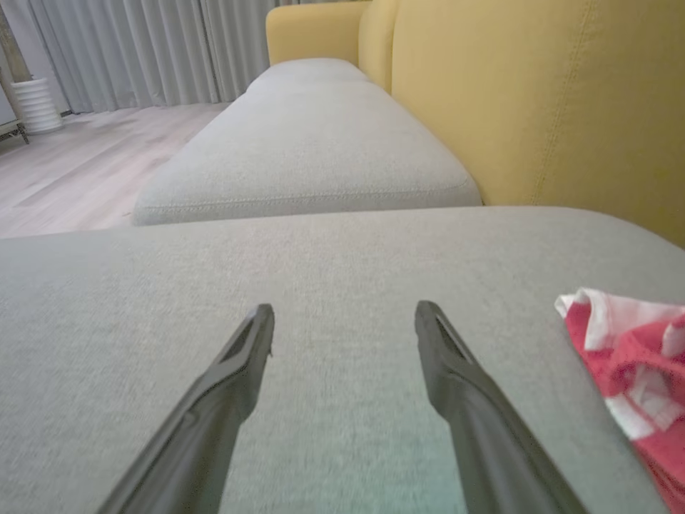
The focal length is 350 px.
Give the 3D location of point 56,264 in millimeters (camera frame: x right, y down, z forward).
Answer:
(-240, 6, 288)

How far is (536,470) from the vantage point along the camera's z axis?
0.055 m

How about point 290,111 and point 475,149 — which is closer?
point 475,149

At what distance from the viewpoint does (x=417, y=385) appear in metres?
0.173

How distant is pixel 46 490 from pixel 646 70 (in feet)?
1.977

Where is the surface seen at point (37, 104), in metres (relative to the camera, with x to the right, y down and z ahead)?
(-2.234, -1.120, 2.560)

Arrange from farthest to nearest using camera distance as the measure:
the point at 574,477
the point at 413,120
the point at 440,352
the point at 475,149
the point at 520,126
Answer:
the point at 413,120, the point at 475,149, the point at 520,126, the point at 574,477, the point at 440,352

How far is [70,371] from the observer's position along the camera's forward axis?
0.599 feet

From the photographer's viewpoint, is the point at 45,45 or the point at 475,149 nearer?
the point at 475,149

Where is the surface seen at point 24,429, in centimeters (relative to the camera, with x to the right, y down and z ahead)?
(-15.1, 8.1, 15.4)

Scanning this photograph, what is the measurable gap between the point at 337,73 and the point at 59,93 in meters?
3.133

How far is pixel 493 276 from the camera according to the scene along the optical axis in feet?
0.837

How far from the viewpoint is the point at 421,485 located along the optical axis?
134 millimetres

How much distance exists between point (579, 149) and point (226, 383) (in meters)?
0.513

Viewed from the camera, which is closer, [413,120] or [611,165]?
[611,165]

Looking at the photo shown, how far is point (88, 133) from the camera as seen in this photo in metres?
2.560

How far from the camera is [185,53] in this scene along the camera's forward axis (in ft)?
10.439

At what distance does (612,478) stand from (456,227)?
0.755 ft

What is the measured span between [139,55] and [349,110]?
3249mm

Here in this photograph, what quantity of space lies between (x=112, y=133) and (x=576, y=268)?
2.982 metres

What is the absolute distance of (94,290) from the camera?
246 millimetres

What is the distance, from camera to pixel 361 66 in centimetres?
220.7

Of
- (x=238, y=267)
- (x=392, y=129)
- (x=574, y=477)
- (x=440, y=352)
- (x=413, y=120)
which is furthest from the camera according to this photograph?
(x=413, y=120)
